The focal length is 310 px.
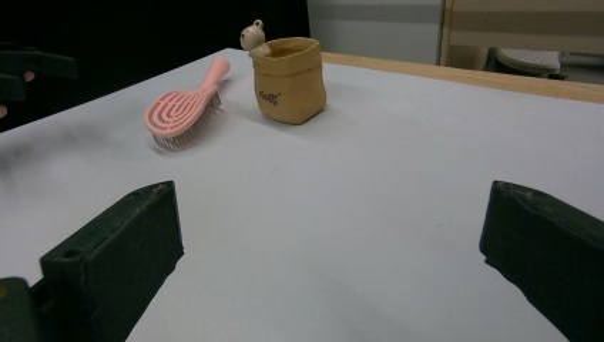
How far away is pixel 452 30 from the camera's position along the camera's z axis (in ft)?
4.330

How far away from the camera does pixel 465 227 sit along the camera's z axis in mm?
202

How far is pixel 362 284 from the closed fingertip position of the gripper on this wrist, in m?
0.096

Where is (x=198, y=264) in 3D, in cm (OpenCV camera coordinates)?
(-7.1, 6.5, 21.3)

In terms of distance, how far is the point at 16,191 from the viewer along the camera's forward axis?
0.331 m

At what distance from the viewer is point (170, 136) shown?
1.100 feet

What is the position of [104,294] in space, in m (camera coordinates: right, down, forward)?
(-0.040, 0.025, 0.062)

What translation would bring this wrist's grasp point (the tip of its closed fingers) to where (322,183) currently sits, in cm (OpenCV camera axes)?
(0.9, 0.4, 15.0)

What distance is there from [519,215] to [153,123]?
356 mm

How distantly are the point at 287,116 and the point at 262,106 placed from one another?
0.122ft

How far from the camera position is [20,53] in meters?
0.357

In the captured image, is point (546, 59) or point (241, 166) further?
point (546, 59)

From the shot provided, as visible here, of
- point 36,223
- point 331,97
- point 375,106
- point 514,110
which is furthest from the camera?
point 331,97

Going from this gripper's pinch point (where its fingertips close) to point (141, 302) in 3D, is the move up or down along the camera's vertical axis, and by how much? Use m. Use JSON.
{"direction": "down", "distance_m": 0.025}

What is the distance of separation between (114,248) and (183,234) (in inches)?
7.21

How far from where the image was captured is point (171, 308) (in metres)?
0.188

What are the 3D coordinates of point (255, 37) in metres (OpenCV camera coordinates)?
(-0.048, -0.139, 0.323)

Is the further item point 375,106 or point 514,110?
point 375,106

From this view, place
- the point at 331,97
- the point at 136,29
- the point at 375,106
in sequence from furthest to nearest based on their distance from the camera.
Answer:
the point at 136,29, the point at 331,97, the point at 375,106

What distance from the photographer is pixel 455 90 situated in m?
0.361

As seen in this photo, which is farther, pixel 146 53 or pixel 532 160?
pixel 146 53

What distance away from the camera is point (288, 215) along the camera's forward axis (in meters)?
0.238

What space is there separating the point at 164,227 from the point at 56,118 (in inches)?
22.34

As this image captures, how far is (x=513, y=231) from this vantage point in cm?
7.2

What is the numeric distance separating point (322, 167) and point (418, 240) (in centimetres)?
10.9

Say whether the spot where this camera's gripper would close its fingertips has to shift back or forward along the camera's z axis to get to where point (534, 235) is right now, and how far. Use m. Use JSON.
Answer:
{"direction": "back", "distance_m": 0.046}

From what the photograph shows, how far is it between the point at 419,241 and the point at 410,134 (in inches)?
5.24
